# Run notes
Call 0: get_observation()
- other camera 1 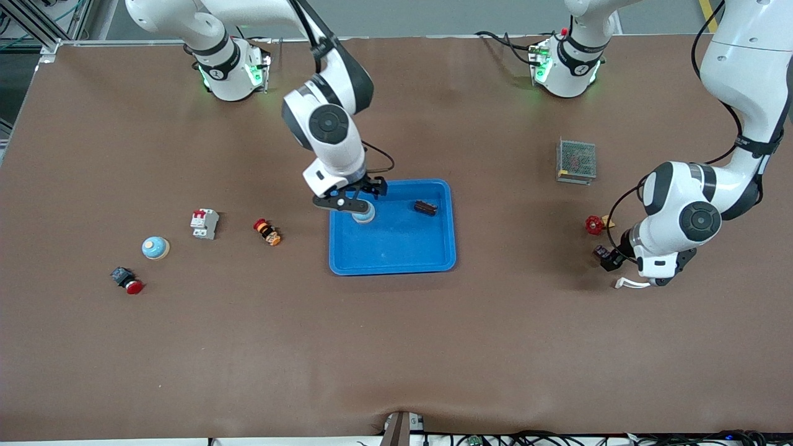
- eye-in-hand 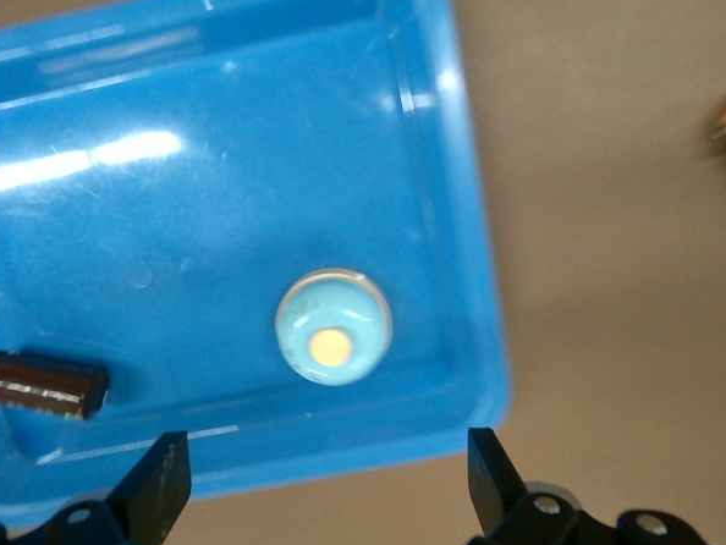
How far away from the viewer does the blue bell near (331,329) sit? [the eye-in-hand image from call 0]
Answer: 24.1cm
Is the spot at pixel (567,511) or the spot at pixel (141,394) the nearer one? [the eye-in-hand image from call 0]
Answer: the spot at pixel (567,511)
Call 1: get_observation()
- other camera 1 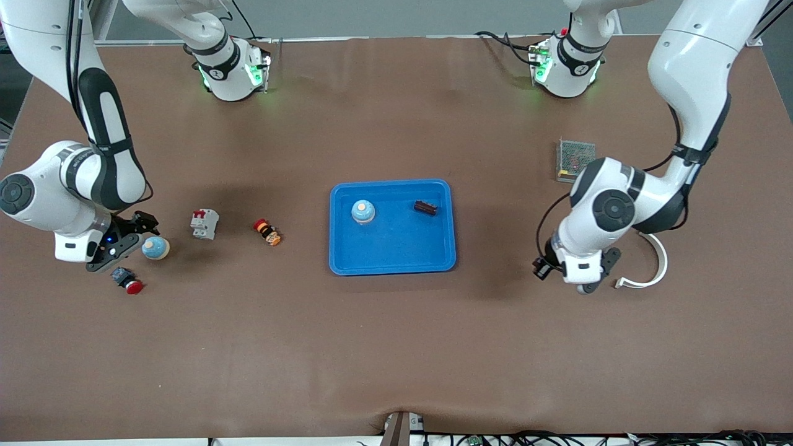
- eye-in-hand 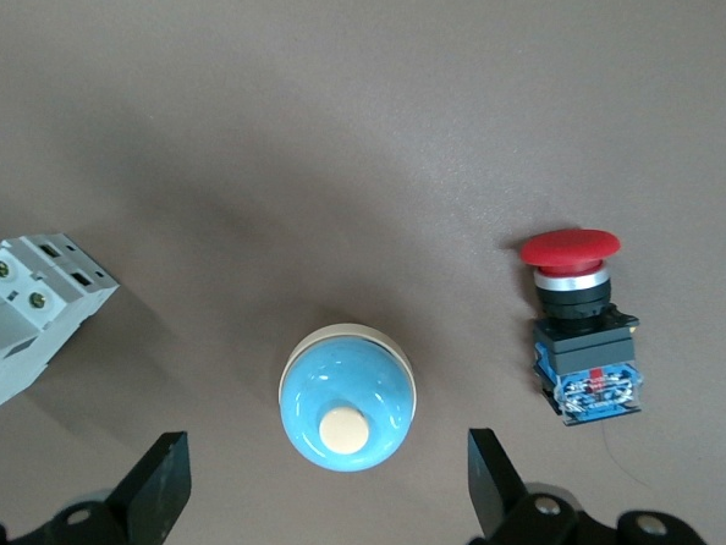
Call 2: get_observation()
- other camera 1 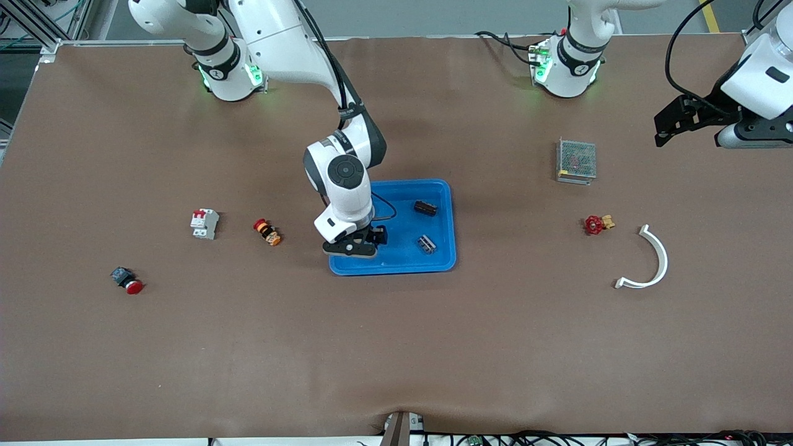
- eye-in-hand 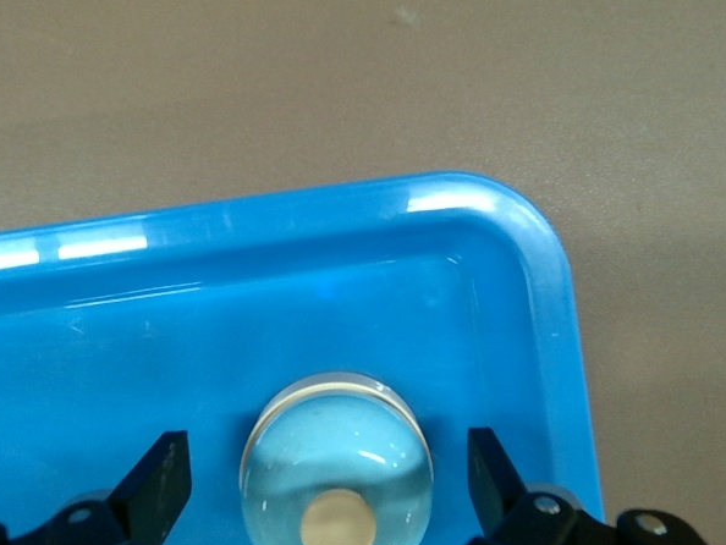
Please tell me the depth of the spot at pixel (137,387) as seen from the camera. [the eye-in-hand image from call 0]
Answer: 29.1cm
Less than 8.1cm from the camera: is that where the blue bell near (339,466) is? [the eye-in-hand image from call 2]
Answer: no
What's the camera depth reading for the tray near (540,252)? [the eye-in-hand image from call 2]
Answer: 14.2cm
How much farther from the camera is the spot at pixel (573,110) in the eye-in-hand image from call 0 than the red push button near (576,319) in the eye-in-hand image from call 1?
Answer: 6.1cm
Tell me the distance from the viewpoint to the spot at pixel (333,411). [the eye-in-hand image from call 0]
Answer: 29.0cm
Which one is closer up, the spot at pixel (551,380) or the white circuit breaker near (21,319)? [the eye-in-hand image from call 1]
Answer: the white circuit breaker near (21,319)
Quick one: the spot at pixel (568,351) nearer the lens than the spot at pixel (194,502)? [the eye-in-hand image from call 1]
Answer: yes
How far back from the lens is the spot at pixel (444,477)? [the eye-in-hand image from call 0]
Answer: 30.5cm
